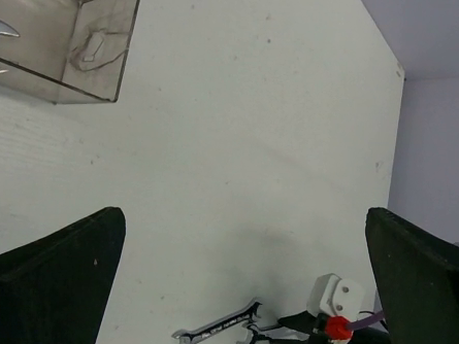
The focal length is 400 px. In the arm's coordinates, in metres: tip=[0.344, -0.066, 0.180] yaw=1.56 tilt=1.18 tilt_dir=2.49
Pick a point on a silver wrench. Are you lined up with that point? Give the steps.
Silver wrench: at (189, 339)
Where the gripper would land if it went straight down: (10, 188)
Offset right in the picture ≈ 0.161 m
Offset up in the picture ≈ -0.165 m
Picture right, in the arm's axes = (cos(yaw), sin(yaw)) = (cos(1.56), sin(1.56)) = (0.011, 1.000)
Picture up, in the arm's axes = (-sin(yaw), cos(yaw)) = (-1.000, 0.011)
Move = offset right × picture right + offset up × picture up = 0.161 × (0.011, 1.000) + (-0.165) × (-1.000, 0.011) = (0.167, 0.159) m
New position = tip + move = (0.344, -0.066) + (0.167, 0.159) = (0.511, 0.093) m
Length of the move = √(0.167² + 0.159²) = 0.231 m
Lined up (within 0.02 m)? 0.231 ≥ 0.02, so no
